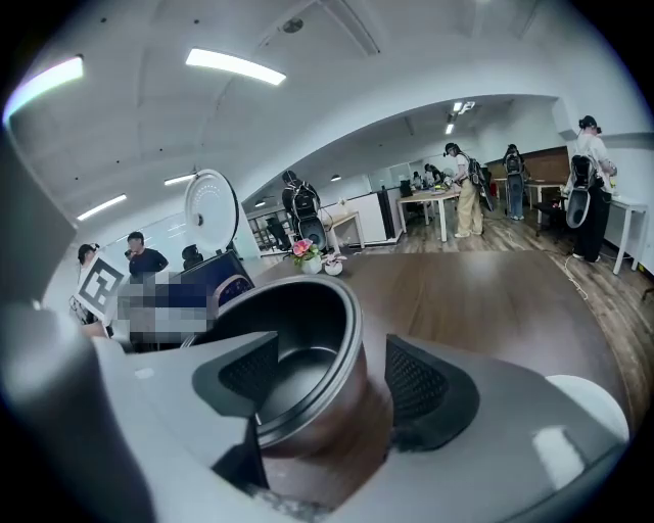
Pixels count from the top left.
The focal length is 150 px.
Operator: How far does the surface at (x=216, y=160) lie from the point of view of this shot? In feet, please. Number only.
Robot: 11.7
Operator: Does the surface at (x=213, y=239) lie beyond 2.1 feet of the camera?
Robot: no
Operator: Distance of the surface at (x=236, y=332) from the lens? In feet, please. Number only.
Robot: 0.7
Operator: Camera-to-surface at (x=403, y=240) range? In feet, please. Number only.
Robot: 8.9
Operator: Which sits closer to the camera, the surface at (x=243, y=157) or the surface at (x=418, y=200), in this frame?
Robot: surface at (x=418, y=200)
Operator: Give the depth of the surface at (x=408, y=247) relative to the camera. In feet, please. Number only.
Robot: 7.7
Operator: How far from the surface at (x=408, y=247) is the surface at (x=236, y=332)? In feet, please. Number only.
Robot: 8.5
